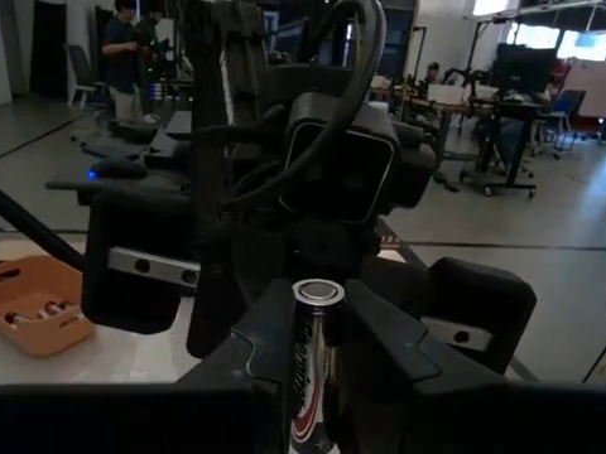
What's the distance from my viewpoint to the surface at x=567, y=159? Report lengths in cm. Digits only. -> 571.7
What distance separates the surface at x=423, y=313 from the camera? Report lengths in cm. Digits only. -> 17.9
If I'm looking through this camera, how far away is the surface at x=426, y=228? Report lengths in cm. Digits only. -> 327.3
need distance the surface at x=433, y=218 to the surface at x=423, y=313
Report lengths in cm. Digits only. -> 348.3
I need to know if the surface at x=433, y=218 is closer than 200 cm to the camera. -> no
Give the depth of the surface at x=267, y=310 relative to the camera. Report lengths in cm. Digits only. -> 8.3
